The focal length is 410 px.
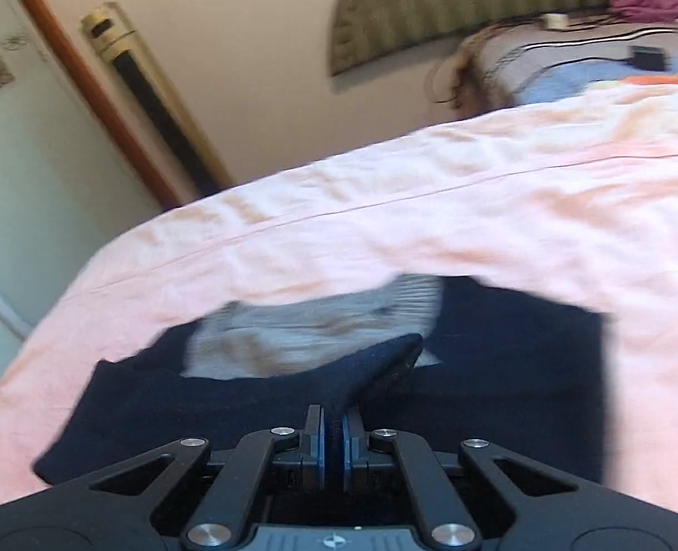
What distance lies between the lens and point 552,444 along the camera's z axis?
15.3 centimetres

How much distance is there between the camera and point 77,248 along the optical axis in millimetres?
1033

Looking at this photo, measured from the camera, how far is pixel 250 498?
63 mm

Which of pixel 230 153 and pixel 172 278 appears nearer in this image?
pixel 172 278

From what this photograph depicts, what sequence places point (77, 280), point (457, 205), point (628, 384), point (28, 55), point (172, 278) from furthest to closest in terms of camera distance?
1. point (28, 55)
2. point (77, 280)
3. point (172, 278)
4. point (457, 205)
5. point (628, 384)

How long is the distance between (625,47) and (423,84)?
618 mm

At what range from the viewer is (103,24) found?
32.00 inches

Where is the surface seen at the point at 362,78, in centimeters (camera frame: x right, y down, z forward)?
(6.9, -55.8, 107.8)

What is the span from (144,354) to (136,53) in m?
0.93

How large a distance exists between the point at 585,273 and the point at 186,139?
105.5cm

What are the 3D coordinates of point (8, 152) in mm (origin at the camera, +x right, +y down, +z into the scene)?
(-899, -365, 835)

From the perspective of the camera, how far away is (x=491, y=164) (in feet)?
1.18

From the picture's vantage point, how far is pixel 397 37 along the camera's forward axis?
3.197ft

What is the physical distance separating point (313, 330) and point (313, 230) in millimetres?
139

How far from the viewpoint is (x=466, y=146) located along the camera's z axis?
405 mm

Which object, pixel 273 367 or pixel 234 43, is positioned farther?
pixel 234 43

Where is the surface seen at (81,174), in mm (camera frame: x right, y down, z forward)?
(-800, -337, 1097)

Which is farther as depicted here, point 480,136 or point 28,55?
point 28,55

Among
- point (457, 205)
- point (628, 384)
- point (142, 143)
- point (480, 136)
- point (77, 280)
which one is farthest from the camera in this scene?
point (142, 143)

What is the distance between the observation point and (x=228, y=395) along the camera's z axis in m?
0.24

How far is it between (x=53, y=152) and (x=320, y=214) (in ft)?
3.50

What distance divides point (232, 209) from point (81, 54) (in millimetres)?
1100

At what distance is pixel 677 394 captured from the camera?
0.470 feet
